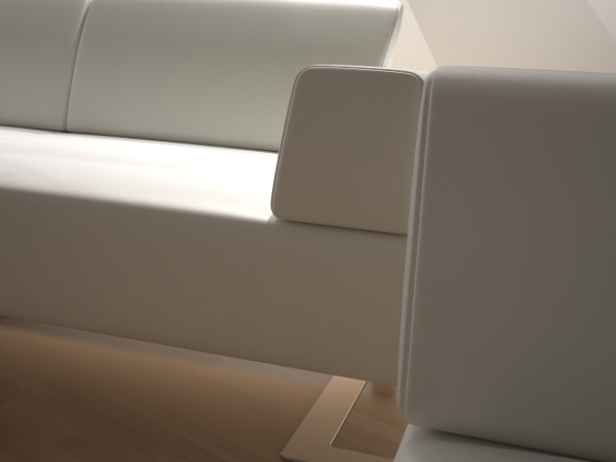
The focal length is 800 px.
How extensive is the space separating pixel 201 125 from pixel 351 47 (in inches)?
14.2

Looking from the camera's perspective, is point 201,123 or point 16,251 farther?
point 201,123

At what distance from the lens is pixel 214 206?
3.55 ft

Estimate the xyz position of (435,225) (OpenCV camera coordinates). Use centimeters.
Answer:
(7, 0, 45)

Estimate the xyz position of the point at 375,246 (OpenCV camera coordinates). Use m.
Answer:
(0.08, 0.02, 1.01)

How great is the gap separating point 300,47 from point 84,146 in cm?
49

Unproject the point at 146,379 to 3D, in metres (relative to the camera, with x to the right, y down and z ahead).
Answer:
(-0.29, 0.26, 1.50)

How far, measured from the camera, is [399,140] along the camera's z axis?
0.97 meters

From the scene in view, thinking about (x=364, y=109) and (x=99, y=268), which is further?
(x=99, y=268)

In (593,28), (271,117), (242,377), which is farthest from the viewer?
(593,28)

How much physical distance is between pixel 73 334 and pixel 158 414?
0.41 meters

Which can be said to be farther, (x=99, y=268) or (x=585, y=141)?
(x=99, y=268)

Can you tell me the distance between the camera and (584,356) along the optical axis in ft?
1.42

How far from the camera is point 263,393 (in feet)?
4.85

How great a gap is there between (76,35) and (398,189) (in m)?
1.09

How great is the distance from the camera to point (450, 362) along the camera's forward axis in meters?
0.45

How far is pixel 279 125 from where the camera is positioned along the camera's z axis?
164 cm

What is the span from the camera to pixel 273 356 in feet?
3.52

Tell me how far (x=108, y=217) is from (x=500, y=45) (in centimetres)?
138

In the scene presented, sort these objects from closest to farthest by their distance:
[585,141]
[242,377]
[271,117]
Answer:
[585,141]
[242,377]
[271,117]

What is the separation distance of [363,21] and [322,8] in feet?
0.32

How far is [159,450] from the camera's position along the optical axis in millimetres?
1248

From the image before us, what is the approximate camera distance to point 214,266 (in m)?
1.07
